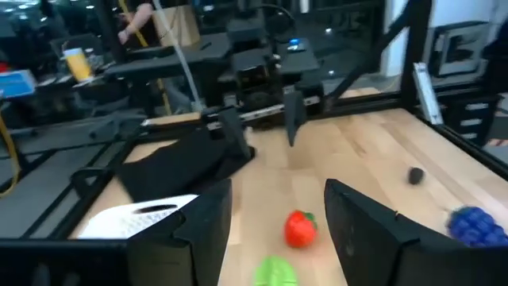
Operator: how far from the red tomato at column 300, row 227 are the gripper tips right now
(in mm) Roughly is fine.
Robot: 243
Operator: how far from the light green fruit at column 275, row 274 are the gripper tips right now
(in mm) Roughly is fine.
Robot: 205
